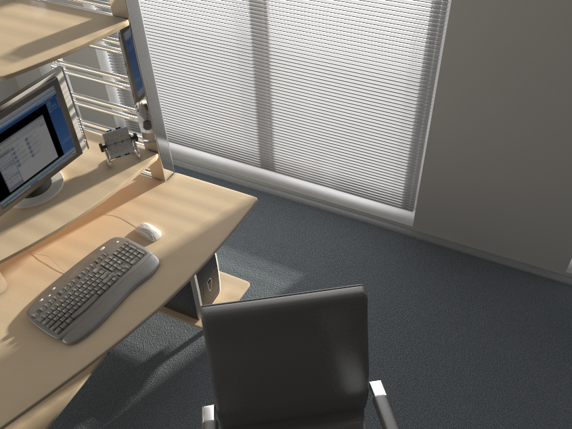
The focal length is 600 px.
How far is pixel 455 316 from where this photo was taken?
2943mm

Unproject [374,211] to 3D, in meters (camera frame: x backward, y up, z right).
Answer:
(-3.42, 0.02, 0.50)

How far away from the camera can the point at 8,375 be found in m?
1.93

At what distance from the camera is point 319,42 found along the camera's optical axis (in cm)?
291

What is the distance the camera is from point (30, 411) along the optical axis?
7.62 ft

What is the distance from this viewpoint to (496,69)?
2540 millimetres

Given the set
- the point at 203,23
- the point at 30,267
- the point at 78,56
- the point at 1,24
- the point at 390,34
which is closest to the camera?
the point at 1,24

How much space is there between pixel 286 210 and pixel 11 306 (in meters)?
1.74

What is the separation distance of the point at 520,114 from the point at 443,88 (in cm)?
35

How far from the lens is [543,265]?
3.10 meters

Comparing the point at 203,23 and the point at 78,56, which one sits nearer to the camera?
the point at 203,23

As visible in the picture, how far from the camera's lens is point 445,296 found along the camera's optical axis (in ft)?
9.95

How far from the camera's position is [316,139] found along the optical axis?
10.9ft

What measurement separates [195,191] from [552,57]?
5.06 ft

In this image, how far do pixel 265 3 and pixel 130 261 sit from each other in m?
1.44

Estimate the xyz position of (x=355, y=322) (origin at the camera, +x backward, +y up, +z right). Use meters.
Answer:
(-1.77, -0.32, 0.20)

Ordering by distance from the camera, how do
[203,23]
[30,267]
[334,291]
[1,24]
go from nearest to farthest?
1. [334,291]
2. [1,24]
3. [30,267]
4. [203,23]

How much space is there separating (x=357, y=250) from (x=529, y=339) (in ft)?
3.16

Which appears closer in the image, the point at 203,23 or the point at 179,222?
the point at 179,222

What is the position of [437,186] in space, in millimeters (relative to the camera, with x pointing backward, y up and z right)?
(-3071, 143, 772)

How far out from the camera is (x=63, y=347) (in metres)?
2.00

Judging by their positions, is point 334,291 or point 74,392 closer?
point 334,291

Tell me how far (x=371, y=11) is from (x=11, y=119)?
61.7 inches
